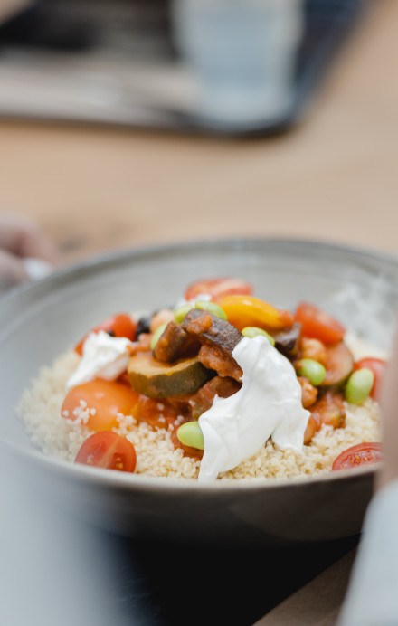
width of the green edamame bean @ <359, 385>: 11 mm
the dark aubergine chunk @ <212, 329> actual length: 24 mm
real length of the halved cherry tomato @ <100, 403>: 33 mm
the orange pepper slice @ <254, 313> size along longest axis: 34 mm
